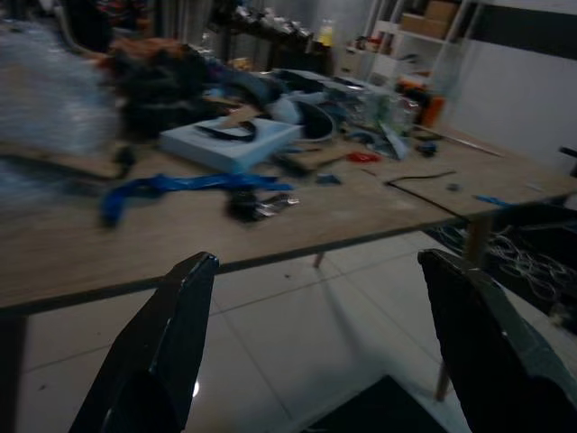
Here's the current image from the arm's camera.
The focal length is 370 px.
Question: How much is the distance from the blue strip seen at x=181, y=185 to the spot at x=187, y=363 (mm)? A rough figure will do. Answer in JSON.
Answer: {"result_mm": 300}

Question: How much is the distance from the spot at x=251, y=105 to the spot at x=494, y=161 (mm)? A rough figure will do. Answer in JSON.
Answer: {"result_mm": 532}

Question: How much is the distance from the spot at x=74, y=174 to the spot at x=407, y=96 (mm)? A rough figure will do. Answer in JSON.
Answer: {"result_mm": 826}

Question: How much is the distance from the spot at x=200, y=275 to the spot at x=176, y=332 (mm)? A rough figure will do. Answer in JSON.
Answer: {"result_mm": 20}

